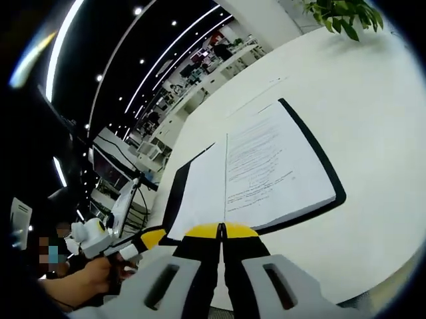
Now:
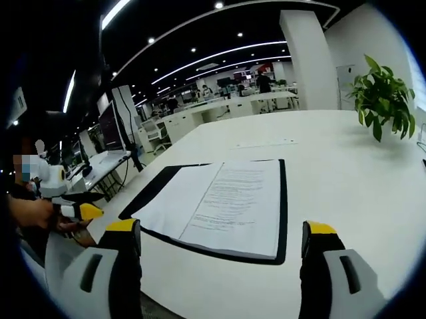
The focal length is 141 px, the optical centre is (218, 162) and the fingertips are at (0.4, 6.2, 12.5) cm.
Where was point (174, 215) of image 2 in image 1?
[207, 211]
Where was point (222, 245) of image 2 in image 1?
[273, 215]
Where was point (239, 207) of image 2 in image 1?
[268, 165]
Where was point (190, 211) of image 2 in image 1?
[221, 198]
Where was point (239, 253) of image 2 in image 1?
[296, 213]
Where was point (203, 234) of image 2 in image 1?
[245, 213]
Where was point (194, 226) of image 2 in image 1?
[232, 210]
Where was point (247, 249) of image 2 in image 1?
[301, 204]
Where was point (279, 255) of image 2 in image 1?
[337, 192]
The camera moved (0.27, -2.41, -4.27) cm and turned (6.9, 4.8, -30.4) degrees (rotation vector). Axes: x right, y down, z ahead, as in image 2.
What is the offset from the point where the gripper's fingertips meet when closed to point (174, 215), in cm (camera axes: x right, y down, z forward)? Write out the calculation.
Match in image 1: (207, 211)
Lens distortion: small
Corrected for the turn = (207, 211) rotated by (-6.9, -4.8, 30.4) degrees = (165, 215)
Parallax in x = 165 - 174 = -9 px, too small to triangulate
Depth by eye ~ 31.2 cm
Right of the camera ~ -10.8 cm
Down from the camera ~ 12.8 cm
Offset = (right, down, depth) - fingertips = (-10.8, 12.8, 31.2) - (0.4, 6.2, 12.5) = (-11.2, 6.6, 18.7) cm
Between the fingers? no
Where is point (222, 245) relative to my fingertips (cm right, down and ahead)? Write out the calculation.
Match in image 1: (273, 215)
Lens distortion: too large to triangulate
Depth by eye ~ 21.3 cm
Right of the camera ~ 0.7 cm
Down from the camera ~ 14.3 cm
Offset = (right, down, depth) - fingertips = (0.7, 14.3, 21.3) - (0.4, 6.2, 12.5) = (0.3, 8.1, 8.8) cm
Between the fingers? no
